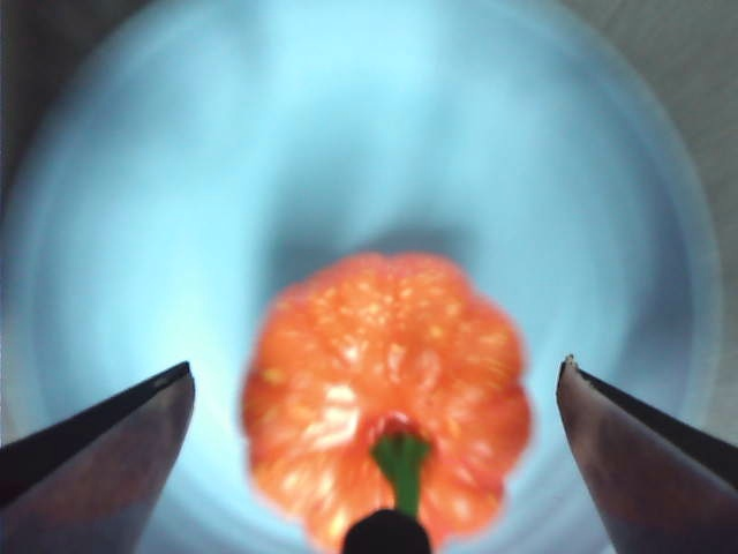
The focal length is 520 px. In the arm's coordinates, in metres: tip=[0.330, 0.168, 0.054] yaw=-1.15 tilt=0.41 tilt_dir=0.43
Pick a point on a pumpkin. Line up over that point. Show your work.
Pumpkin: at (386, 394)
Where the gripper would land: (377, 375)
Gap right in the image ~ 0.002 m
Gap up in the image ~ -0.003 m
Image right, in the arm's axes = (cos(yaw), sin(yaw)) = (cos(-1.15), sin(-1.15)) = (0.408, -0.913)
Image up, in the arm's axes = (-sin(yaw), cos(yaw)) = (0.913, 0.408)
Move = gap right * image right + gap up * image up = 0.002 * (0.408, -0.913) + (-0.003) * (0.913, 0.408) = (-0.002, -0.003) m
New position = tip + move = (0.330, 0.168) + (-0.002, -0.003) = (0.328, 0.165) m
Distance to move = sqrt((-0.002)**2 + (-0.003)**2) = 0.004 m
Lined up to begin with (within 0.02 m)? 0.004 < 0.02, so yes
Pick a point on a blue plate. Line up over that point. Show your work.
Blue plate: at (346, 150)
Where the gripper would land: (377, 375)
Gap right in the image ~ -0.012 m
Gap up in the image ~ 0.071 m
Image right, in the arm's axes = (cos(yaw), sin(yaw)) = (cos(-1.15), sin(-1.15)) = (0.408, -0.913)
Image up, in the arm's axes = (-sin(yaw), cos(yaw)) = (0.913, 0.408)
Move = gap right * image right + gap up * image up = -0.012 * (0.408, -0.913) + 0.071 * (0.913, 0.408) = (0.060, 0.040) m
New position = tip + move = (0.330, 0.168) + (0.060, 0.040) = (0.390, 0.208) m
Distance to move = sqrt(0.060**2 + 0.040**2) = 0.072 m
Lined up to begin with (within 0.02 m)? 0.072 >= 0.02, so no
